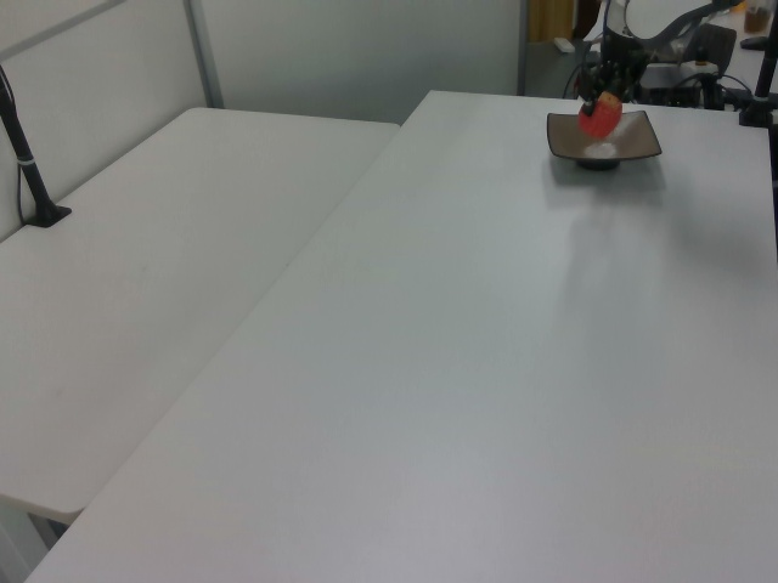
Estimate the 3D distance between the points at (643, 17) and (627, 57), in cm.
19.4
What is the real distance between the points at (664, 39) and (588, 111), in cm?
29.0
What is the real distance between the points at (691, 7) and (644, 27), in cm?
7.1
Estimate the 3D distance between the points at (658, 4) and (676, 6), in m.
0.027
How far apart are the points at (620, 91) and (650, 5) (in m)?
0.329
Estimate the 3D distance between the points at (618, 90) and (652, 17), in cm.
32.6
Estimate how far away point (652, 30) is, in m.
1.082
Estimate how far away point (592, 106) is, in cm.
136.2
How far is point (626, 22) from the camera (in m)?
1.107
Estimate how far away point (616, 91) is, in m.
1.396
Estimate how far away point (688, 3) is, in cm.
103.0
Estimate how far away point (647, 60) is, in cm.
133.7
